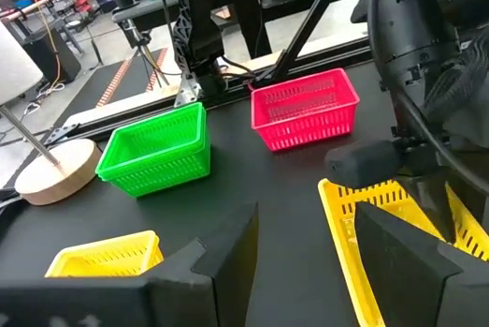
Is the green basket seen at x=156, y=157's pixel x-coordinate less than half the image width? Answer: yes
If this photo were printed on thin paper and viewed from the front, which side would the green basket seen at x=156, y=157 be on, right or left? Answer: left
